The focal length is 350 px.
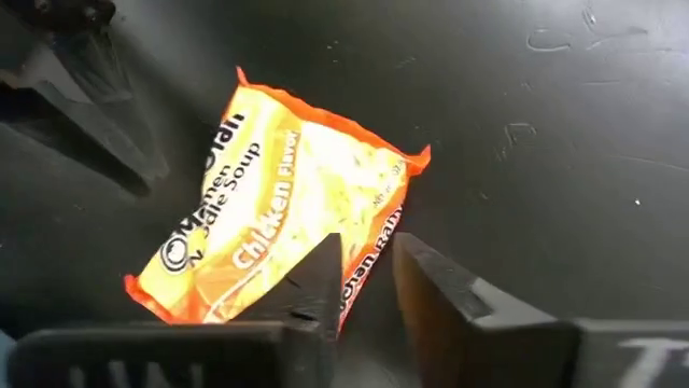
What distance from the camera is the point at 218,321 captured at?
0.540ft

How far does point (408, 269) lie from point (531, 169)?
138 millimetres

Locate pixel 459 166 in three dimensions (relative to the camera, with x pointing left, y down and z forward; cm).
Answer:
(-6.6, -1.5, 19.9)

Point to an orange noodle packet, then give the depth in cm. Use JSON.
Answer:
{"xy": [279, 205], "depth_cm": 17.3}

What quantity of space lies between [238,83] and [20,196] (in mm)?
178

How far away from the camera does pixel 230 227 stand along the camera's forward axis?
172 mm

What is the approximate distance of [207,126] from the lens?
0.777ft

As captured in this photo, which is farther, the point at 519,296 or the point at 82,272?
the point at 82,272

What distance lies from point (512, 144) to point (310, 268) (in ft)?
0.531

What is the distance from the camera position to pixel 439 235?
190 mm

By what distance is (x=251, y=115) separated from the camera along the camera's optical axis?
18.5 cm

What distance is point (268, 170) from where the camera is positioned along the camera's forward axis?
177 millimetres

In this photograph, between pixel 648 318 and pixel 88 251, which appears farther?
pixel 88 251

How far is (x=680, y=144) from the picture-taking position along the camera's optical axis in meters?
0.180

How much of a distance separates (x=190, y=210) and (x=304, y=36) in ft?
0.461

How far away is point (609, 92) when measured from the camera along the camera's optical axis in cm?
19.5

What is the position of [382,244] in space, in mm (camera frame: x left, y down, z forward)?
(-20, 25, 175)

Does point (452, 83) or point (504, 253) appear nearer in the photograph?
point (504, 253)
